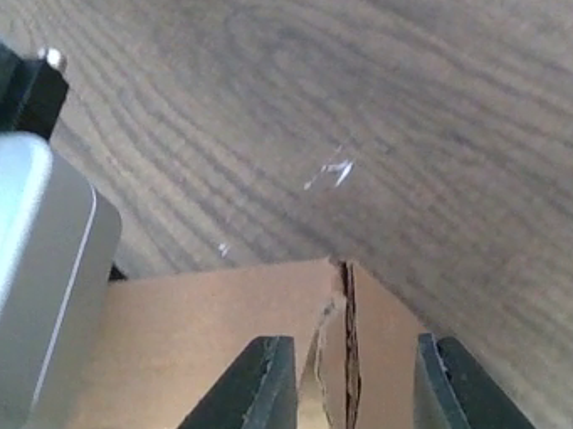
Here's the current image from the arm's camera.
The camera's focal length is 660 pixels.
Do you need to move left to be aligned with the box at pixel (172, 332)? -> Yes
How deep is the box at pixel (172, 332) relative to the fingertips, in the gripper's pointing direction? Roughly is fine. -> The box at pixel (172, 332): 5 cm.
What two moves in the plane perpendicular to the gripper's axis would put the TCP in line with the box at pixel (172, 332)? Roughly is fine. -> You'd move 4 cm to the left and 4 cm down.
